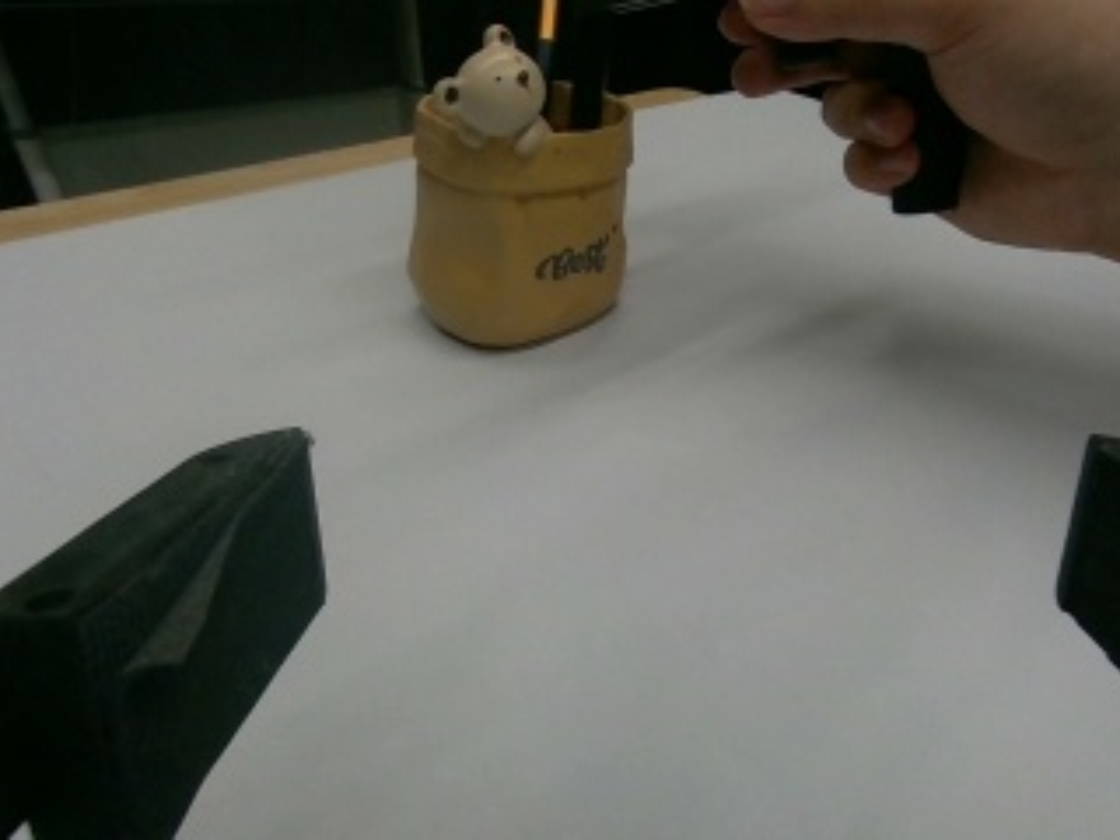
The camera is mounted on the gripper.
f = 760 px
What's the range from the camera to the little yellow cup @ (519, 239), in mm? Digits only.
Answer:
256
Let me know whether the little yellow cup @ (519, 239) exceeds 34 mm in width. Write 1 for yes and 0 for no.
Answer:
1
